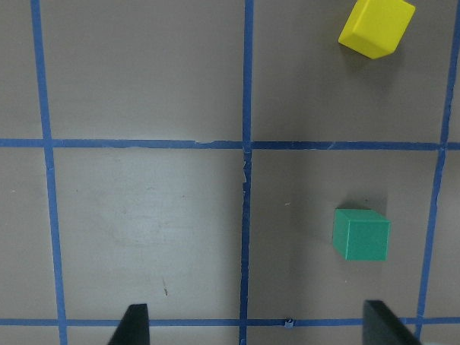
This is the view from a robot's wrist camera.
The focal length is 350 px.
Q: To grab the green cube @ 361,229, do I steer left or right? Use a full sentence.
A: To reach the green cube @ 361,229, the hand has to go right.
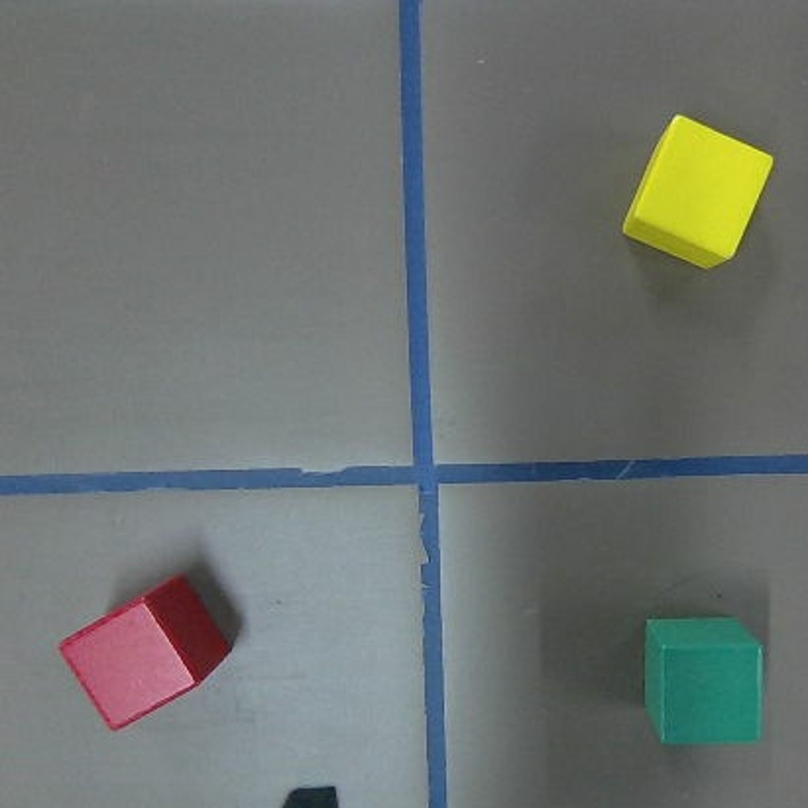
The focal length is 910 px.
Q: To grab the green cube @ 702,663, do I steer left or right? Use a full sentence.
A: To reach the green cube @ 702,663, the hand has to go right.
